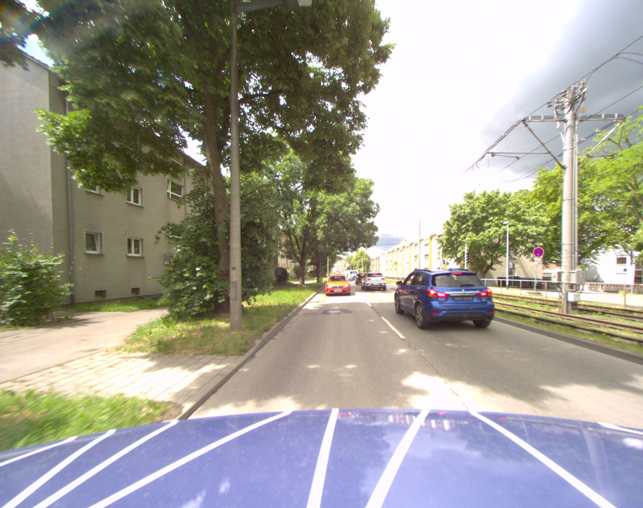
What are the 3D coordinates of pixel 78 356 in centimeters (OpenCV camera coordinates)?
(-472, 201, 536)

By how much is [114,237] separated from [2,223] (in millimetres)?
3450

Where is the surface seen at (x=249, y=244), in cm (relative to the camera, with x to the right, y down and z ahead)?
(-233, -29, 902)

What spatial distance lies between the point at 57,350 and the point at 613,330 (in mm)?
13743

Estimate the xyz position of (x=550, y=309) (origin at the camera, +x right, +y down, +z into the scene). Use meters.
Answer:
(10.23, 2.47, 11.20)

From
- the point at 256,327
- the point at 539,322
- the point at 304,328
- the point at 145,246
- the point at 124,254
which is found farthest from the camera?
the point at 145,246

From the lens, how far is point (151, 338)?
6179mm

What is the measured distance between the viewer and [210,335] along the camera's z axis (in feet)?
20.2

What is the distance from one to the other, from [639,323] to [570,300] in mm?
1758

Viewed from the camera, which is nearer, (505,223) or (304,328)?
(304,328)

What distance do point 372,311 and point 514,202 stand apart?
28209 mm

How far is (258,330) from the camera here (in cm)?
674

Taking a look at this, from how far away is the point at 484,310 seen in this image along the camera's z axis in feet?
18.1

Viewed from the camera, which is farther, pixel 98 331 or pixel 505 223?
pixel 505 223

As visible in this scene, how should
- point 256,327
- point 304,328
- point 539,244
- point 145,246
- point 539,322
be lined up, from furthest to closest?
point 539,244, point 145,246, point 539,322, point 304,328, point 256,327

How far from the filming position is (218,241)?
27.7ft

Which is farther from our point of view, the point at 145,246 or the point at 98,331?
the point at 145,246

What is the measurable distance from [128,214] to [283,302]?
9.22 metres

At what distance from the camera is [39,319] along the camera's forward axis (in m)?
7.69

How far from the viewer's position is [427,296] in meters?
6.33

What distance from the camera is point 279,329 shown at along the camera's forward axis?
752 centimetres

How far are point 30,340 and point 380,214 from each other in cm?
2120

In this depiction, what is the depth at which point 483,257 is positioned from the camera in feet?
107
